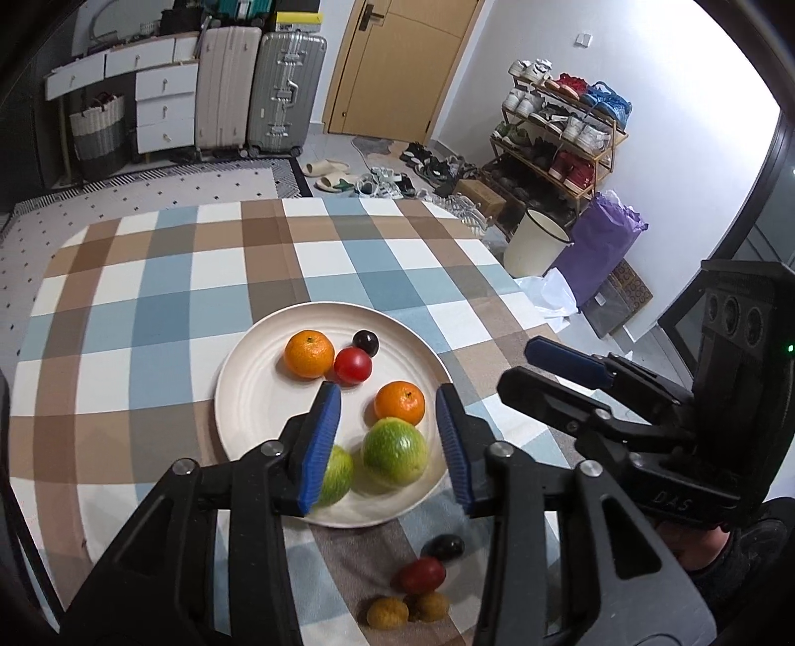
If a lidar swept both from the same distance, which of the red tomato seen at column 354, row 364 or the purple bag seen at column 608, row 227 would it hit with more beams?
the purple bag
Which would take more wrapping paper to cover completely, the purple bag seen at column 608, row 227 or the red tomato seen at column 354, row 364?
the purple bag
